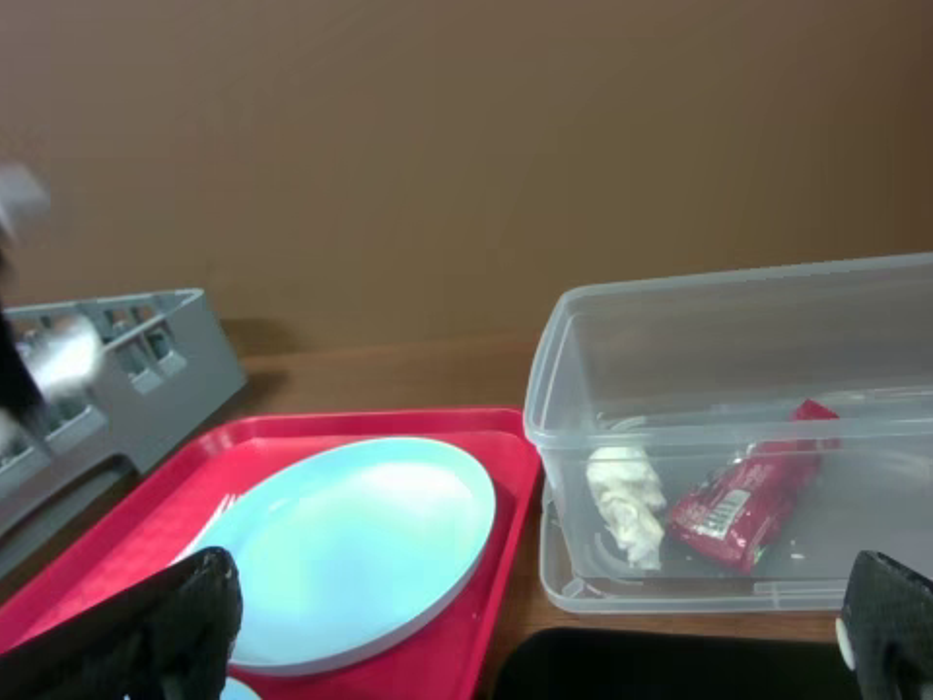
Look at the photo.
Tell me which way, left or right, the TCP should go for the red snack wrapper. right
how far do the fingers have to go forward to get to the red snack wrapper
In centimetres, please. Digits only. 15.6
